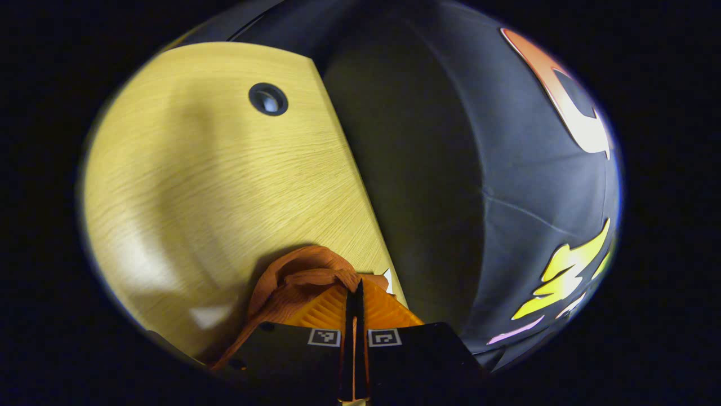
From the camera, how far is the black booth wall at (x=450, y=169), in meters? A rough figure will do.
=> 0.20
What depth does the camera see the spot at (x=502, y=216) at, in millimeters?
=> 191
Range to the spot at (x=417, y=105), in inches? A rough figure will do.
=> 7
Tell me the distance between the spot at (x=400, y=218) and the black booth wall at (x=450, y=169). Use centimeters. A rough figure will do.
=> 13
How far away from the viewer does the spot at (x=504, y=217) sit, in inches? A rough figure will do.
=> 8
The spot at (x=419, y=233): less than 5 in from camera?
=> No.
